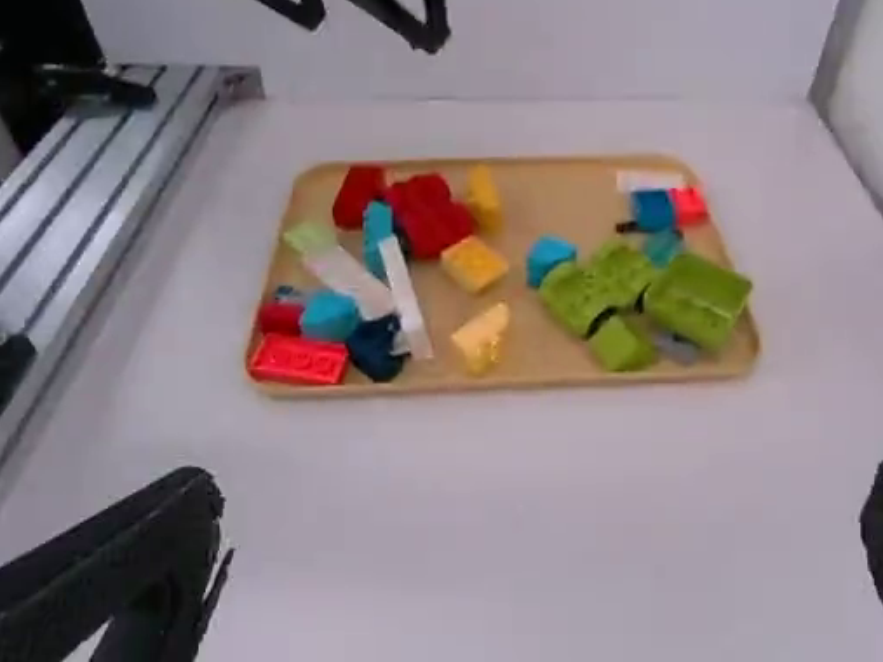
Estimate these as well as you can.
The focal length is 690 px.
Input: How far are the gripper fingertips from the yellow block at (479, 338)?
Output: 38.7cm.
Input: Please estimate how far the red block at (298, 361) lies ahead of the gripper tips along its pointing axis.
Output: 33.0cm.
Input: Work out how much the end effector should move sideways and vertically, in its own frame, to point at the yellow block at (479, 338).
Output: Left 4.6cm / down 19.1cm.
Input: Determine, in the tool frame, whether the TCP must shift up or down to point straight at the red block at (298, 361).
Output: Down.
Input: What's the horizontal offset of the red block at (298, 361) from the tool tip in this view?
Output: Left 17.5cm.
